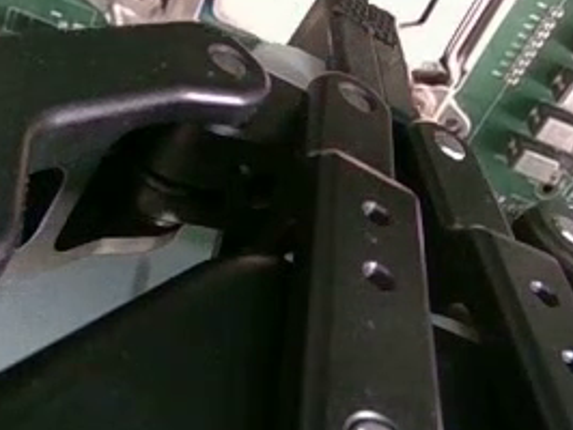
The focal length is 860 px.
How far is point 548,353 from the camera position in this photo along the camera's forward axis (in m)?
0.087

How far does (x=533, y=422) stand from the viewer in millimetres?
82

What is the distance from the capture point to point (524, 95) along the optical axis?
0.666 ft

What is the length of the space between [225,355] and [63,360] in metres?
0.015

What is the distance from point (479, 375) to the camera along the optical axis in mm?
91

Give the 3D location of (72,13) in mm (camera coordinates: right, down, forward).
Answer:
(-51, -48, 196)

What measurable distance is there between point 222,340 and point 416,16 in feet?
0.405

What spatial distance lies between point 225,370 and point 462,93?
0.142m

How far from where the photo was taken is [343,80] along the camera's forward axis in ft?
0.406

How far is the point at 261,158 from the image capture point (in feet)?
0.373

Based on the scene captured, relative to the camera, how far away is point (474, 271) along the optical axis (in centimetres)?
10.1

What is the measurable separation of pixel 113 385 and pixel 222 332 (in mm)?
14

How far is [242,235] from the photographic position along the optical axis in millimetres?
116

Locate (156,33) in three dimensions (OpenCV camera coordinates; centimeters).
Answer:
(-1.7, -2.4, 11.2)

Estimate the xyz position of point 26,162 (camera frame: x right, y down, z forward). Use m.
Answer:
(-0.025, -0.005, 0.082)

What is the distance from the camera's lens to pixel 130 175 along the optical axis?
0.110m
